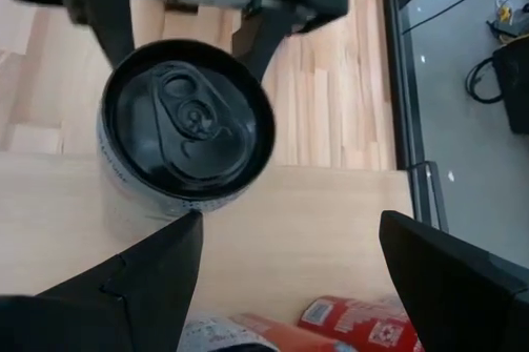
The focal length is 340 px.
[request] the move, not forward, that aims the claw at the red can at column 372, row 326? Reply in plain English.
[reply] The gripper is lined up with the red can at column 372, row 326 once it moves 2.1 inches to the right and 4.1 inches down.
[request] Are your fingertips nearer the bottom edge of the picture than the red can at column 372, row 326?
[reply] No.
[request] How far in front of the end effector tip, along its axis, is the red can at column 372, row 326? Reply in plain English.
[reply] Along the gripper's pointing direction, the red can at column 372, row 326 lies ahead of the fingertips by 2.4 inches.
